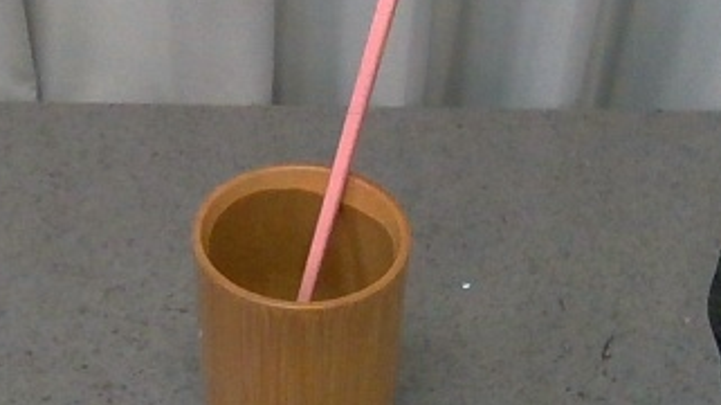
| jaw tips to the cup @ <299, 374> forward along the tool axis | 15cm |
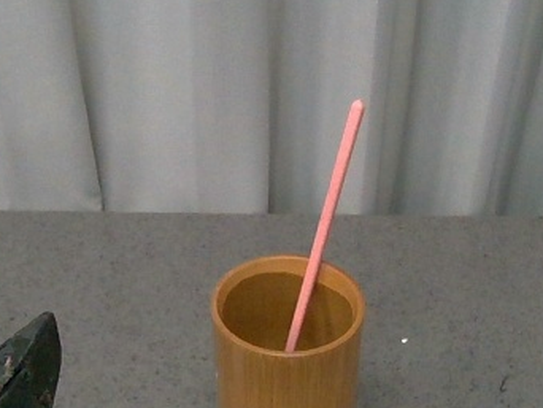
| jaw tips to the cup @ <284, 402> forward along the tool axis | 15cm |
